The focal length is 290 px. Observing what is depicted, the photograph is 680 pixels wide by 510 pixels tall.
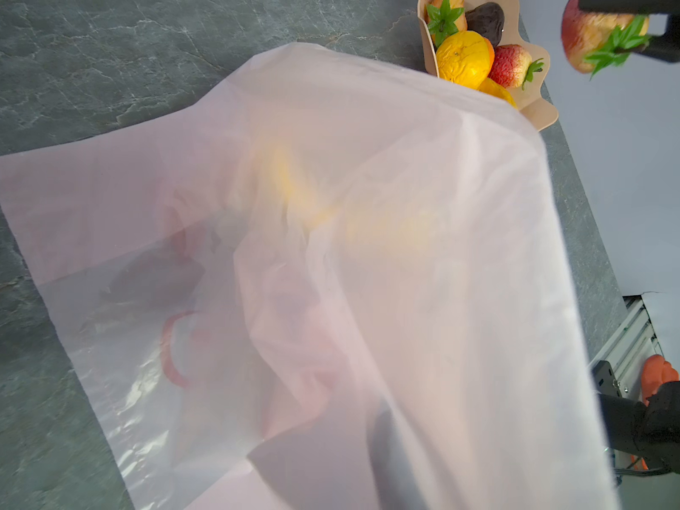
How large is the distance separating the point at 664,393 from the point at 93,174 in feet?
1.968

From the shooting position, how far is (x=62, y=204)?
208mm

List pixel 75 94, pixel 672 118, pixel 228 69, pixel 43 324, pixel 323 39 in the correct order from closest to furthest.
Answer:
pixel 43 324 < pixel 75 94 < pixel 228 69 < pixel 323 39 < pixel 672 118

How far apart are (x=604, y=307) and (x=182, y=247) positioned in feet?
2.107

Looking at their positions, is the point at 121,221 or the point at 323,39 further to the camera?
the point at 323,39

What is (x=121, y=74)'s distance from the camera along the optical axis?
23.7 centimetres

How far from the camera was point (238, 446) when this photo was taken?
0.214m

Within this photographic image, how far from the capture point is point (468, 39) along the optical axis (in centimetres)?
31.6

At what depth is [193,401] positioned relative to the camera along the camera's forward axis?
8.48 inches

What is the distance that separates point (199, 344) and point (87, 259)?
0.293ft

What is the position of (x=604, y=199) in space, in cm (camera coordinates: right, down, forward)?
(51.6, -10.0, 51.4)

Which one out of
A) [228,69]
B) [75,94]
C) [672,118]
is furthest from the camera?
[672,118]

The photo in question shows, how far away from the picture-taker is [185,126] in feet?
0.812

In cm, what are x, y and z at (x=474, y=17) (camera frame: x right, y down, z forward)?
(18.0, -29.5, 36.2)

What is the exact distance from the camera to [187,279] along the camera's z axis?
22.8 centimetres

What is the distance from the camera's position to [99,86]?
0.230 metres

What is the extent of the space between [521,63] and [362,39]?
0.231m

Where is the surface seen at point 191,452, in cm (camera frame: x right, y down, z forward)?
(-10.2, 12.8, 21.0)

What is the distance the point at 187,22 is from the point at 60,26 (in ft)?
0.286

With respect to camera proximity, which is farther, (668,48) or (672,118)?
(672,118)

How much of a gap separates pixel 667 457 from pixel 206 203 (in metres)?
0.522

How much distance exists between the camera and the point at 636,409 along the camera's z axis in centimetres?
33.0
